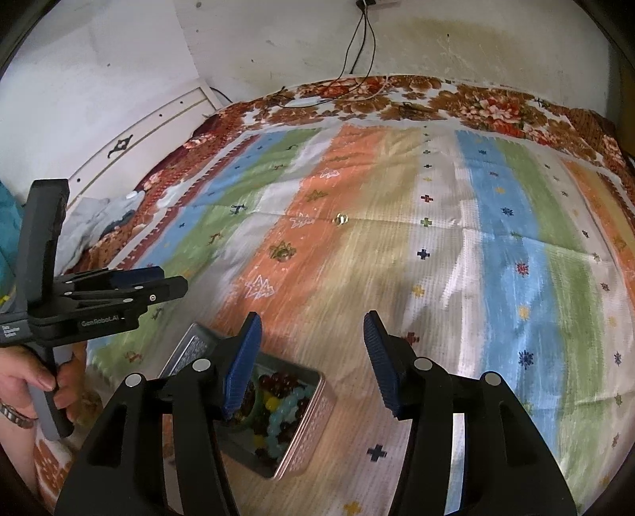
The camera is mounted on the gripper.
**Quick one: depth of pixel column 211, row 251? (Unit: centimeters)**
Depth: 37.5 cm.

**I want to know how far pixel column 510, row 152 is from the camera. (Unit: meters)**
Maybe 0.403 m.

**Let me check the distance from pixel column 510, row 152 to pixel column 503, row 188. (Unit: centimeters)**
Approximately 20.4 cm.

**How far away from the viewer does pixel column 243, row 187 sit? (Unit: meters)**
It's 0.498 m away.

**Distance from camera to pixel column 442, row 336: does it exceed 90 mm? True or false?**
True

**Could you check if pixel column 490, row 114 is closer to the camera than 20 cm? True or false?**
False

